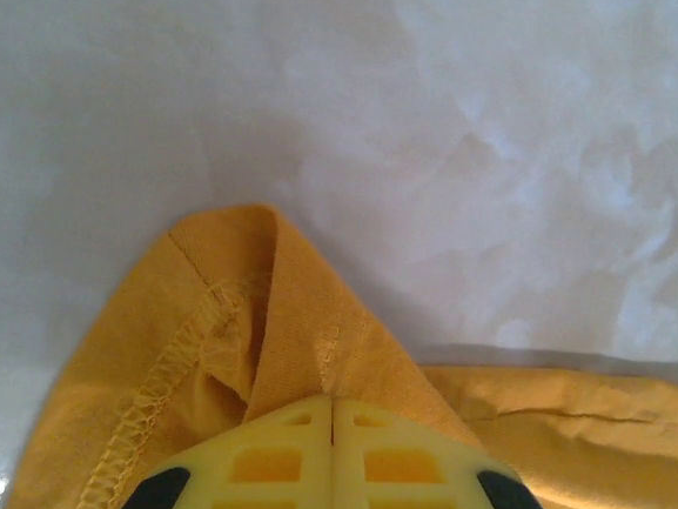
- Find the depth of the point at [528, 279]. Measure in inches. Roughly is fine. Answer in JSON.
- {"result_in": 5}
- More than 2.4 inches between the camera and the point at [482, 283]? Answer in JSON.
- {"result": true}
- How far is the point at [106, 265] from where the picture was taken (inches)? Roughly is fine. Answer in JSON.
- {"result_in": 3}
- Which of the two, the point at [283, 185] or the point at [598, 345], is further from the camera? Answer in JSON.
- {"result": "point at [598, 345]"}
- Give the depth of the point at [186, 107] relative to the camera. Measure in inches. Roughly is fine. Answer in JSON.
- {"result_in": 3}
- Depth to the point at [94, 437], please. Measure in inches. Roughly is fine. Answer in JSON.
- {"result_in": 3}
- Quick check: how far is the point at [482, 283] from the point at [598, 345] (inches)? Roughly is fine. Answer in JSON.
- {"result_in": 2}
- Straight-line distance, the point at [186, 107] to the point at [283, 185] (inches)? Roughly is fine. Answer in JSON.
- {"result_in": 1}
